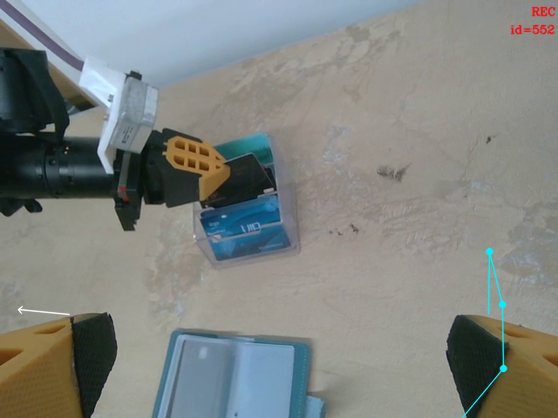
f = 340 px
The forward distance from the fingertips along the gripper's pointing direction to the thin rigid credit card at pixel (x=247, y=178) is 258 millimeters.
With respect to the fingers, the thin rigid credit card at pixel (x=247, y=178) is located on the left.
